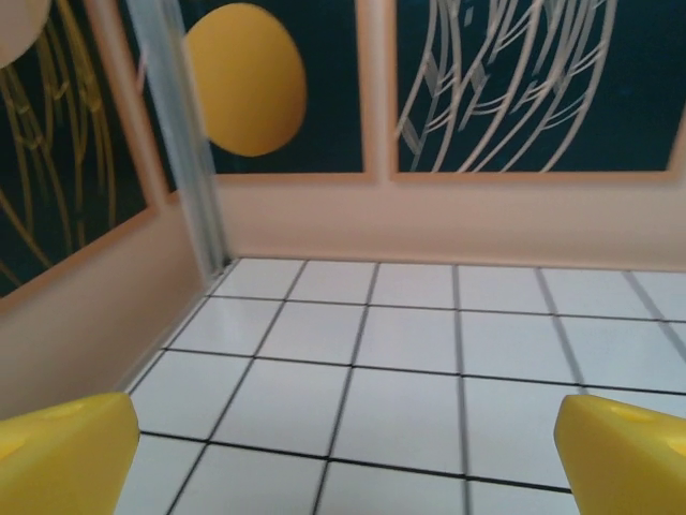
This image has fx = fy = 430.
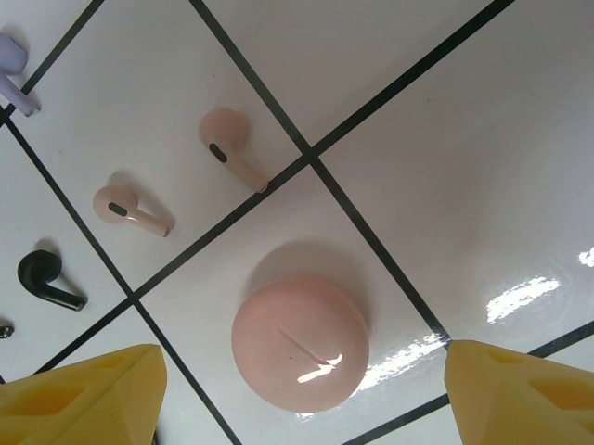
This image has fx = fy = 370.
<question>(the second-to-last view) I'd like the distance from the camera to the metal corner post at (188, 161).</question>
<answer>approximately 57.3 centimeters</answer>
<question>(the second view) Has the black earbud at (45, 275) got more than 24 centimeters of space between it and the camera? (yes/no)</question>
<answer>no</answer>
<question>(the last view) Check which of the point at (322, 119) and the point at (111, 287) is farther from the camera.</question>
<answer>the point at (111, 287)</answer>
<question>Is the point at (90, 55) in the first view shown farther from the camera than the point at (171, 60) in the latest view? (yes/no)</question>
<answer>yes</answer>
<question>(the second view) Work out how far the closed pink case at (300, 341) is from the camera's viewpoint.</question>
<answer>approximately 14.2 centimeters</answer>
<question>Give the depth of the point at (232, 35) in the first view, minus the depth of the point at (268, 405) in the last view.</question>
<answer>35.9 centimeters</answer>
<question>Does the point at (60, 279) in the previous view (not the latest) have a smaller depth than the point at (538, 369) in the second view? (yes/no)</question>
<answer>no</answer>
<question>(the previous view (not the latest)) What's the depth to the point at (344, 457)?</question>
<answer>approximately 31.7 centimeters</answer>
